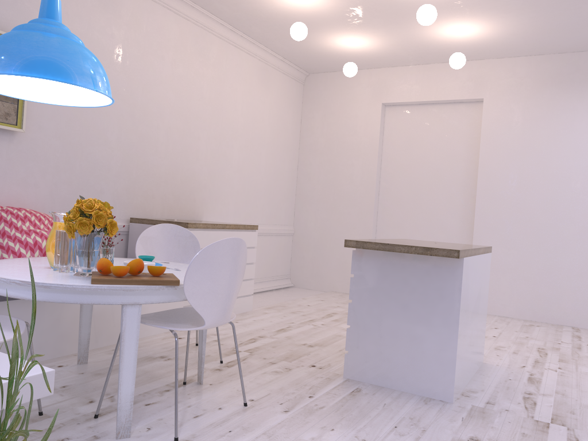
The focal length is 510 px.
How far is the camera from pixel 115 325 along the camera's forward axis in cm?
345

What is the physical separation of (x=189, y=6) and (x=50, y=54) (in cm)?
323

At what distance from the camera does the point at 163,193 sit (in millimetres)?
4819

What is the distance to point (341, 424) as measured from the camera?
2.39 metres

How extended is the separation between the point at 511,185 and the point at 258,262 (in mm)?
3089

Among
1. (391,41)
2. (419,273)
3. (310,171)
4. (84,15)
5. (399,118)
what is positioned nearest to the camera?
(419,273)

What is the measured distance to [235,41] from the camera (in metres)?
5.60

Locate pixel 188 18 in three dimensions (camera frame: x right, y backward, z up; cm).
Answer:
(-103, -493, 196)

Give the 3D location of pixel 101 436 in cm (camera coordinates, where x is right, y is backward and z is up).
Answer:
(-79, -208, -88)

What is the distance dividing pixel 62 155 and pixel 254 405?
97.6 inches

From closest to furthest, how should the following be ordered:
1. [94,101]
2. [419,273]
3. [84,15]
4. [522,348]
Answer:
[94,101]
[419,273]
[84,15]
[522,348]

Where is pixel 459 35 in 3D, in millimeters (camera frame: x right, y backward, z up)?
(1705, -5239, 1899)

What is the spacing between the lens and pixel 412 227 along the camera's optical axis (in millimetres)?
6396

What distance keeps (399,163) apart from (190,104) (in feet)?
9.20

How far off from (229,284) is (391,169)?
463cm

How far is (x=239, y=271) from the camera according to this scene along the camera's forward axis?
7.77 feet

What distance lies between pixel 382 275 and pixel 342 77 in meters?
4.38

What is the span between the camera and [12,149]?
11.5ft

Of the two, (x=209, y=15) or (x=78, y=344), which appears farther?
(x=209, y=15)

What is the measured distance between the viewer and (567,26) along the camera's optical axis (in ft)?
15.7

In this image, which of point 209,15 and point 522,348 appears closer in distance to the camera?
point 522,348

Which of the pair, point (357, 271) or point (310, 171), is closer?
point (357, 271)

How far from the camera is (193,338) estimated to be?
3.77m
